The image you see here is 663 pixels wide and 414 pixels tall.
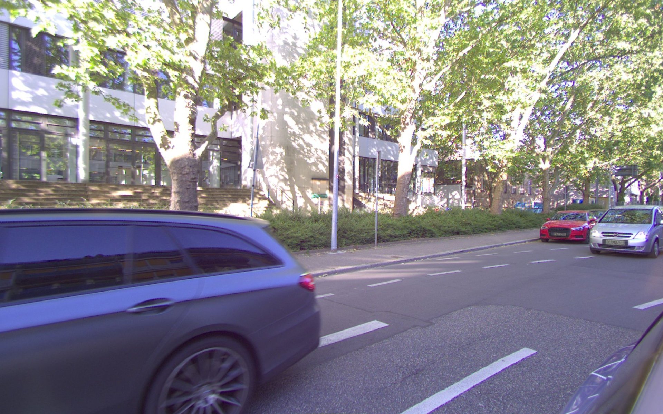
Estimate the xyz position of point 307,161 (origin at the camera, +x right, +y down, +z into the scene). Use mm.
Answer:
(-1125, -2348, 20073)

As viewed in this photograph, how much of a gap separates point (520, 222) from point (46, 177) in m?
24.3

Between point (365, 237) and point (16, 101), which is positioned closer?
point (365, 237)

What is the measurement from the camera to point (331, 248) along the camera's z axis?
10.6 m

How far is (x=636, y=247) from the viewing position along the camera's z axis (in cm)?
1037

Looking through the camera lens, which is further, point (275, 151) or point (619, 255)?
point (275, 151)

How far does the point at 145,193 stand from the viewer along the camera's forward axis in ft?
48.2

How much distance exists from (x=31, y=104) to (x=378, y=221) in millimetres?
16678

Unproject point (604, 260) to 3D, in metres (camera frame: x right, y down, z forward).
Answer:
(7.80, 1.55, 9.63)

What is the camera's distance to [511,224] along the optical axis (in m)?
19.2

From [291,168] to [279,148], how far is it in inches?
49.6

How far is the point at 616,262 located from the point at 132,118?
47.8 feet

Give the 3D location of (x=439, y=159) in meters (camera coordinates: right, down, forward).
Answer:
(14.29, -5.36, 43.61)

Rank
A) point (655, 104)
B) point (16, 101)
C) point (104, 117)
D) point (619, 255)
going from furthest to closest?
point (655, 104)
point (104, 117)
point (16, 101)
point (619, 255)

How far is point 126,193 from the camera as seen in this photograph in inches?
560

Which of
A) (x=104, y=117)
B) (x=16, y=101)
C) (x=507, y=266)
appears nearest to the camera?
(x=507, y=266)

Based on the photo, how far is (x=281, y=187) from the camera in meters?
19.1

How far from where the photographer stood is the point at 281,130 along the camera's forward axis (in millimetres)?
19106

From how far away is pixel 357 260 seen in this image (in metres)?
9.27

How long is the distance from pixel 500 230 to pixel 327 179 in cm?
999

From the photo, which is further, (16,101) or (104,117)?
(104,117)

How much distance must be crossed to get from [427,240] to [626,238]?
6045mm

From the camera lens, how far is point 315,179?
20.4 meters
